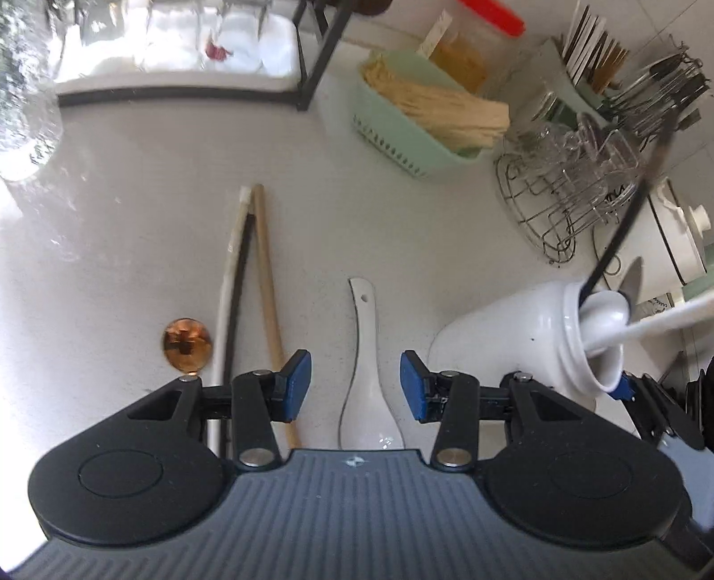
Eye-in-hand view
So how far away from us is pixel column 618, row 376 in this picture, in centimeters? 14.8 centimeters.
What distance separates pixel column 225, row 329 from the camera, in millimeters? 192 millimeters.
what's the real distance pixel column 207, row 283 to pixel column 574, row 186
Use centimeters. 45.8 centimeters.
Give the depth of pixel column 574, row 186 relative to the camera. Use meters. 0.381 meters.
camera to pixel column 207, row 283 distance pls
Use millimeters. 198 millimeters.
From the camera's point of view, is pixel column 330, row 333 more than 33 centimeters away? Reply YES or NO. NO.
